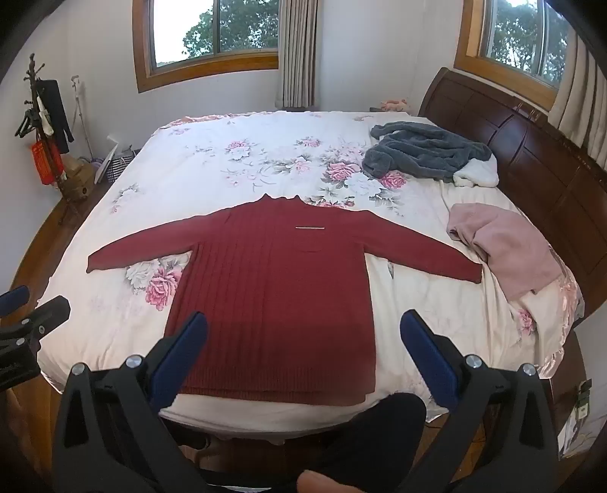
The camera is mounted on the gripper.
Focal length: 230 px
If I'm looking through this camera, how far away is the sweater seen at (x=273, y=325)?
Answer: 0.479 m
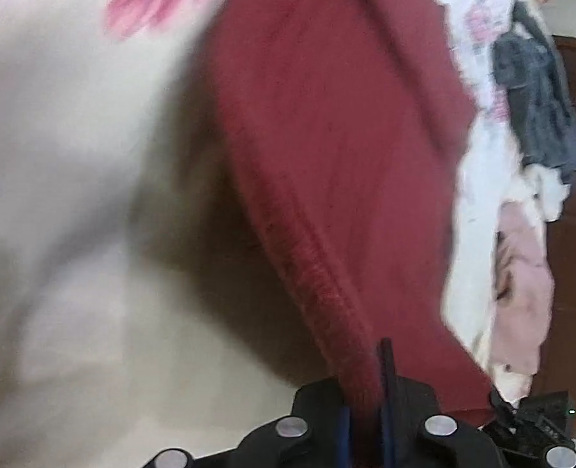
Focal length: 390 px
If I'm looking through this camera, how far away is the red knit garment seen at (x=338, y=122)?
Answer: 0.307 m
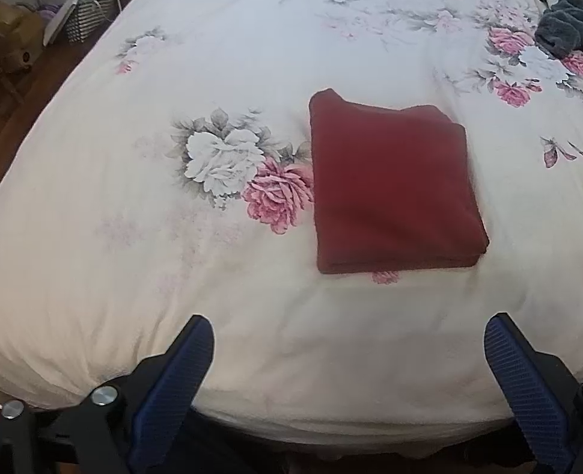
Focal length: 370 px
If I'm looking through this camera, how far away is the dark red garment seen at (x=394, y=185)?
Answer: 0.511 m
